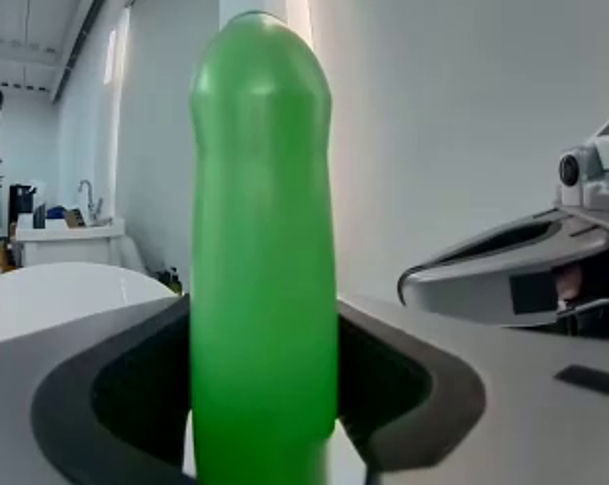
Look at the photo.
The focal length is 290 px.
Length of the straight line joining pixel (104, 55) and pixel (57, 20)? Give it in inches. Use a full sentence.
The real-world distance between pixel (104, 55) and pixel (57, 20) is approximately 53.5 inches.
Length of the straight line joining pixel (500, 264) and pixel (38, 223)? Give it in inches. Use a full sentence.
The real-world distance between pixel (500, 264) and pixel (38, 223) is approximately 59.8 inches.
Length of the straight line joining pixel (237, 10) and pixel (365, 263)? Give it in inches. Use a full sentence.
The real-world distance between pixel (237, 10) and pixel (365, 263) is approximately 29.7 inches.
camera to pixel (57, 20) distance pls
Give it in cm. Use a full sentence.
In camera coordinates, pixel (57, 20) has a depth of 181.0 centimeters.
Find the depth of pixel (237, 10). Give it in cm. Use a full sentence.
Seen from the camera, pixel (237, 10) lies at a depth of 62.8 centimeters.
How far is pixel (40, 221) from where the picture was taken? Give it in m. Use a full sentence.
The depth of pixel (40, 221) is 1.011 meters.
